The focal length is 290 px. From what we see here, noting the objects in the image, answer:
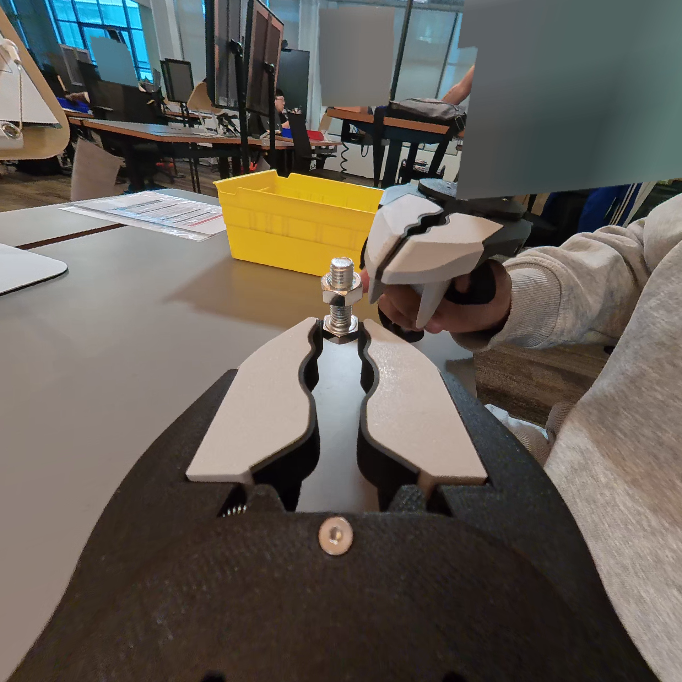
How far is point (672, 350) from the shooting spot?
189 mm

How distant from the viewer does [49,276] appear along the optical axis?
1.073ft

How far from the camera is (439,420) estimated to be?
0.076m

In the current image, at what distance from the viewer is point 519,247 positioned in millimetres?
161

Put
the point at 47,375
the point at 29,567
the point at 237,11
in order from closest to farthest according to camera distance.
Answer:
the point at 29,567
the point at 47,375
the point at 237,11

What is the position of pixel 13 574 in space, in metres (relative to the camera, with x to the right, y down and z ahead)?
(-0.149, 0.106, 0.130)

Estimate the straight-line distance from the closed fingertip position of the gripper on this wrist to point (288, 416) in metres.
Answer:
0.074

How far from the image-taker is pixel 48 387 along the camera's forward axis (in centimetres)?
21.2

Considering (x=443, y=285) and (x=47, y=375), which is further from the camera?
(x=47, y=375)

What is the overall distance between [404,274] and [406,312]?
93 millimetres

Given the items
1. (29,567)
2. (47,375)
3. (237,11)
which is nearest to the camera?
(29,567)

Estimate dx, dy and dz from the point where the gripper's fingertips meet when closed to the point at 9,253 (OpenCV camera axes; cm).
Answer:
(-41.3, -10.0, 21.3)

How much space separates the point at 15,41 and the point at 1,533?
433 mm

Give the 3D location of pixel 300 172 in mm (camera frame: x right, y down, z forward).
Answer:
(-470, -1965, 3337)

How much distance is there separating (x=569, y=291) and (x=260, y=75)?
1.439m

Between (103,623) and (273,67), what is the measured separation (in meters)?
1.605

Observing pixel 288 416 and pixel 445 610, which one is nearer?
pixel 445 610

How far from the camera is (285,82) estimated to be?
4.972m

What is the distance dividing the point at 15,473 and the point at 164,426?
0.074 m

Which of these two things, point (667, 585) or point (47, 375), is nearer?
point (667, 585)

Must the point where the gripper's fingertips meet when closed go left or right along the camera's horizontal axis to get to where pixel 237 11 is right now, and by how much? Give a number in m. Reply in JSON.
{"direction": "left", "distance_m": 0.321}

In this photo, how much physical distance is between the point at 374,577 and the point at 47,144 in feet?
1.533

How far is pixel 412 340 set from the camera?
285mm

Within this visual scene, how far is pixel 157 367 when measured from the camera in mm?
242

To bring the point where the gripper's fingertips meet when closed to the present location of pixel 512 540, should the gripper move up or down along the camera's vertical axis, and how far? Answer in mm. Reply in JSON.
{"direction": "down", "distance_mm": 46}

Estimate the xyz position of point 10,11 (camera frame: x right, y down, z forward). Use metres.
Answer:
(-5.199, -5.182, 4.506)

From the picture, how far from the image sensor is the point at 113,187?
2.195 m
